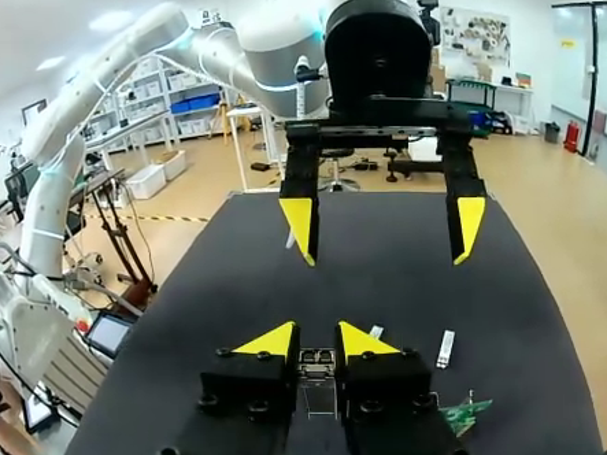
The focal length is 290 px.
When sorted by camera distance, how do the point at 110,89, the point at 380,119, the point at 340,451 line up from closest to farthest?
the point at 380,119
the point at 340,451
the point at 110,89

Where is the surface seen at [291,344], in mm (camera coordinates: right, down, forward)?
(-5, 40, 94)

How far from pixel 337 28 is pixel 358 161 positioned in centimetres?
266.4

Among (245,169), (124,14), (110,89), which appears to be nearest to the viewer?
(110,89)

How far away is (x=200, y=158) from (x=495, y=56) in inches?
167.18

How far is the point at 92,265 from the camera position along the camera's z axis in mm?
1825

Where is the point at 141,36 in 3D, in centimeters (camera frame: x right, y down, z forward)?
(-34.7, -39.0, 43.2)

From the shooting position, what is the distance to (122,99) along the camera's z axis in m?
2.93

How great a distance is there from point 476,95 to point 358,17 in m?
3.99

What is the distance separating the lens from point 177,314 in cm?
42.4

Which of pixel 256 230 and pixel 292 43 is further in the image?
pixel 256 230

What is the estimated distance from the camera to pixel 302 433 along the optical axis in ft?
0.85

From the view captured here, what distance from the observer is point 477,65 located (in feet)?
9.70

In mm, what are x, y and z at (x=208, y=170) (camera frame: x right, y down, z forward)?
(-1051, -620, 3039)

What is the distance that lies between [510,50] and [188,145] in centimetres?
499.1

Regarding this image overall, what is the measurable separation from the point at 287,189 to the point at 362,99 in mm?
87

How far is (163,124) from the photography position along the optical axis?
3593 millimetres

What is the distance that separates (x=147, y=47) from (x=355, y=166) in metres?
2.33

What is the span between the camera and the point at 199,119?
4014 millimetres

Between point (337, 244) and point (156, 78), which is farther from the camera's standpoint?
point (156, 78)

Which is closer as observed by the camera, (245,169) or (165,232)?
(165,232)

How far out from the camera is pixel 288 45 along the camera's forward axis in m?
0.28

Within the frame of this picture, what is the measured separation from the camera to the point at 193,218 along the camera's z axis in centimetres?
221.3
